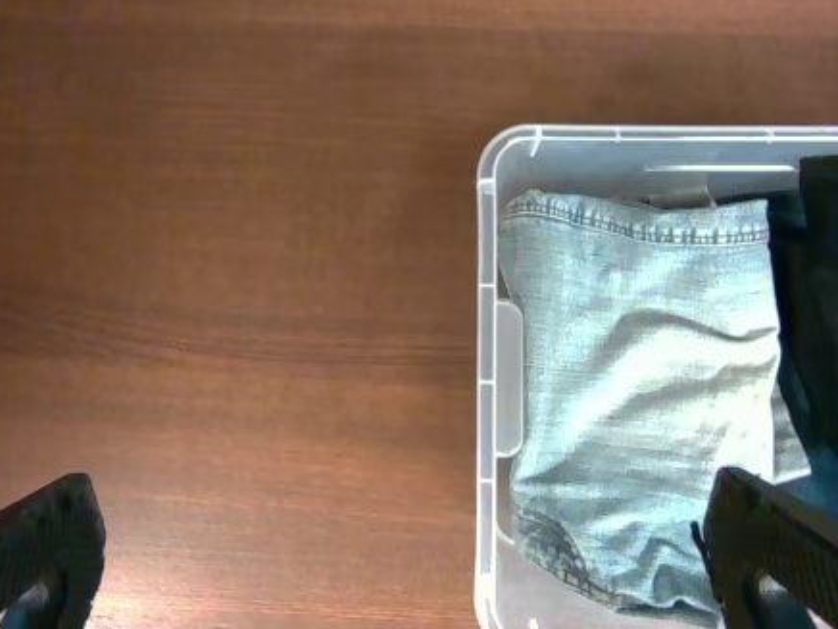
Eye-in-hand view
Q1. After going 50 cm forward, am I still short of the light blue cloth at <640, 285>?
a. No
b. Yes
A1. a.

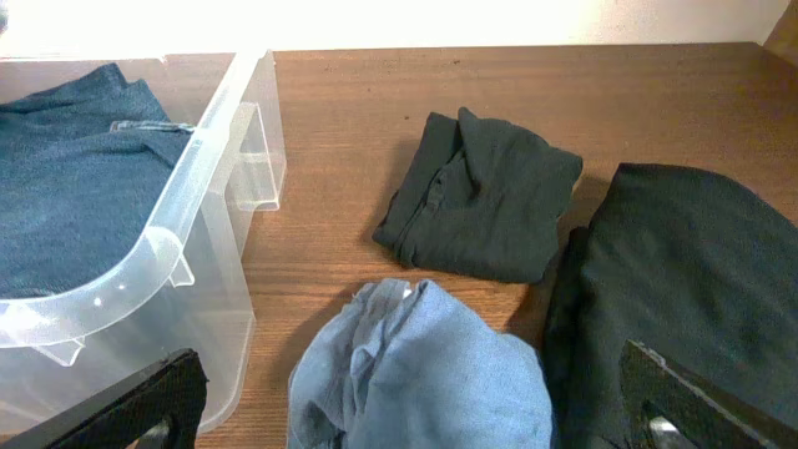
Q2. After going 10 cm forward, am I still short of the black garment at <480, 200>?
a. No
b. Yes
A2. b.

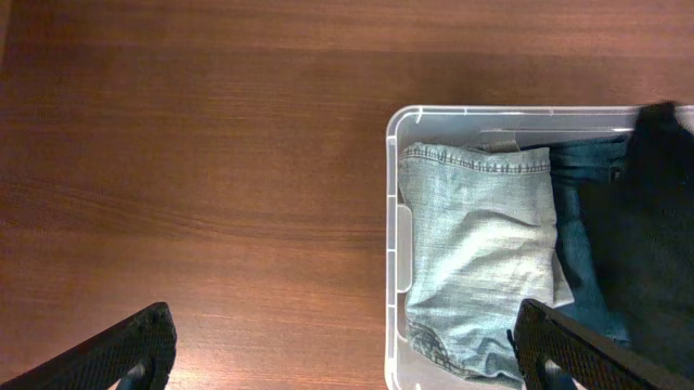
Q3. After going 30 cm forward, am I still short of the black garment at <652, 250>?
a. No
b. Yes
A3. a.

